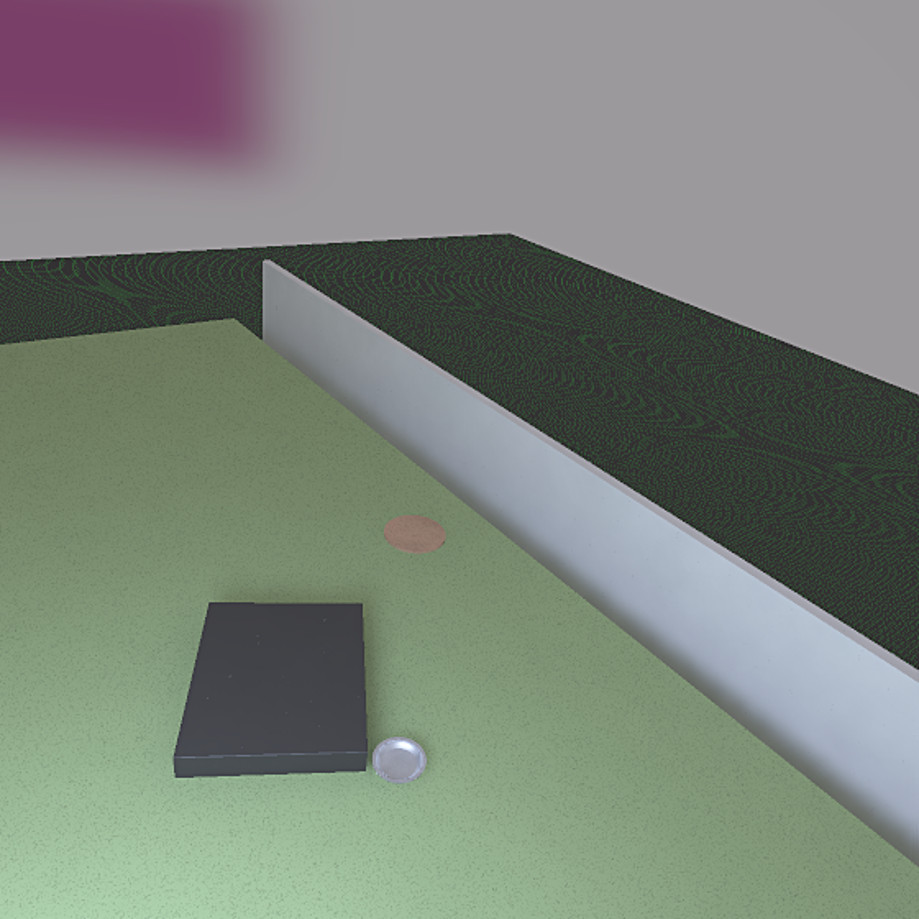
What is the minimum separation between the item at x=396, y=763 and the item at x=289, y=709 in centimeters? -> 0.6
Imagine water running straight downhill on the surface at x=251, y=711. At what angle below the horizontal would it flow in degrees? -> 0
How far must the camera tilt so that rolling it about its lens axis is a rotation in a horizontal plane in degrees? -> 61
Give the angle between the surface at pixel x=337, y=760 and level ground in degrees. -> 88
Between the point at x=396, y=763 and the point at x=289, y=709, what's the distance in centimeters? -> 12.5
